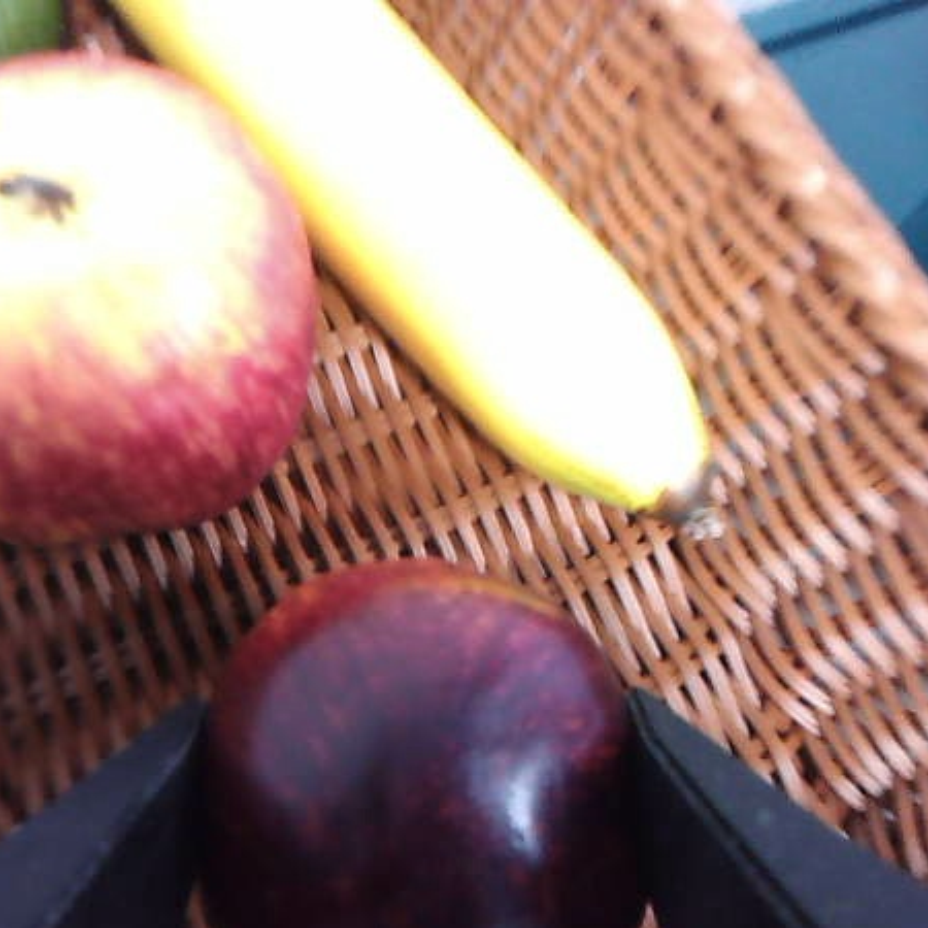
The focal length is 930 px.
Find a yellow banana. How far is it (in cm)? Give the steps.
Pixel: (448, 248)
Endpoints: (359, 300), (521, 157)
Size in the image = √((521 - 359)² + (300 - 157)²) = 216 px
Real size ≈ 3.9 cm
Distance = focal length · real size / size in the image = 930 · 3.9 / 216 = 16.8 cm
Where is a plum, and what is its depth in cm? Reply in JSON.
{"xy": [425, 774], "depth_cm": 10.6}
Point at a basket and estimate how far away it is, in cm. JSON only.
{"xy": [819, 413], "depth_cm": 15.7}
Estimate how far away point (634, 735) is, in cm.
11.1
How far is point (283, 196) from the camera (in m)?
0.144
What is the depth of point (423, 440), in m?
0.188
